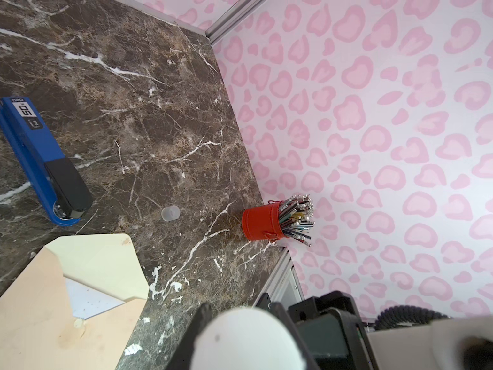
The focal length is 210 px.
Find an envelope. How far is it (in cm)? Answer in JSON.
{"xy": [25, 316], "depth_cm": 23.9}
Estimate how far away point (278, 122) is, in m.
0.69
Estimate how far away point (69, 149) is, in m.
0.31
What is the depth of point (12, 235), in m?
0.25
